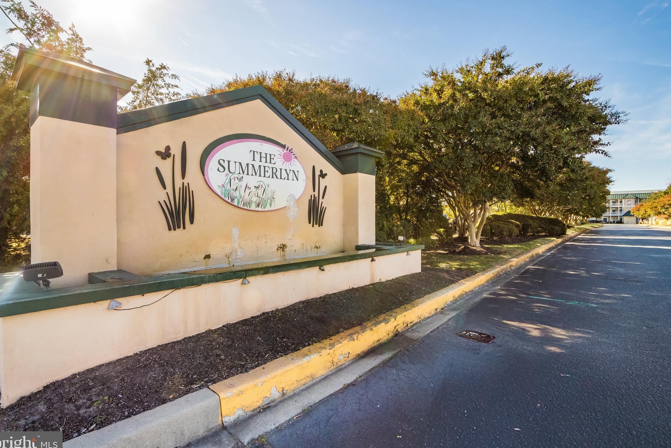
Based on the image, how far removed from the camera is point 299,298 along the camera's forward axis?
486cm

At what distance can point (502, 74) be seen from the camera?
10.9 metres

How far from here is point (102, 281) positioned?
10.5ft

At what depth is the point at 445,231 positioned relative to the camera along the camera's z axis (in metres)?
15.9

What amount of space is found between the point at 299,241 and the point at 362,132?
14.1 ft

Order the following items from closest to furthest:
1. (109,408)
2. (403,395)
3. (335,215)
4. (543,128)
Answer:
(109,408), (403,395), (335,215), (543,128)

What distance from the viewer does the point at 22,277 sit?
11.4 feet

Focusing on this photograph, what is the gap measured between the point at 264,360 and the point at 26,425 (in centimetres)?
177

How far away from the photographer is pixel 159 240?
169 inches

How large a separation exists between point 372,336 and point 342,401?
4.17 feet

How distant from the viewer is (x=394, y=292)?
593 centimetres

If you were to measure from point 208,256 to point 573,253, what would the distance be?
53.1ft

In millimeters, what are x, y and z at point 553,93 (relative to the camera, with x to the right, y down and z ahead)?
(6965, -4167, 10015)

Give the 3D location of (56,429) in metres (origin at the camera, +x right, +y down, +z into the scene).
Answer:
(-1.93, 1.42, 2.17)

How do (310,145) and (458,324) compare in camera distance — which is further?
(310,145)

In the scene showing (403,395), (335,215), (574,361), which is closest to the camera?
(403,395)

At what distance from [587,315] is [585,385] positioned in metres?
2.86

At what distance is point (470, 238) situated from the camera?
44.6 ft

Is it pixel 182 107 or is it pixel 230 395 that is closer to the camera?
pixel 230 395

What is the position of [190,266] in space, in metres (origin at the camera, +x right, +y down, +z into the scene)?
(-2.13, 0.62, 4.61)

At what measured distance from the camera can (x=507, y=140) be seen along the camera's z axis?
10016 millimetres

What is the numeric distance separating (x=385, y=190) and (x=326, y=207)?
5609mm

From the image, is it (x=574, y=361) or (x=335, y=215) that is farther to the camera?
(x=335, y=215)
